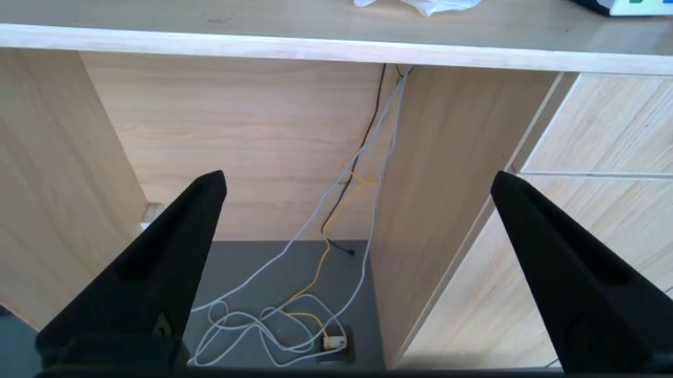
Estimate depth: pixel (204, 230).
~11.1 cm

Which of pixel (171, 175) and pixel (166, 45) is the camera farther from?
Pixel (171, 175)

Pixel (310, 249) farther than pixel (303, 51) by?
~94.8 cm

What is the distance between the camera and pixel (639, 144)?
~36.9 cm

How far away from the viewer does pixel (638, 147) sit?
~37.1 cm

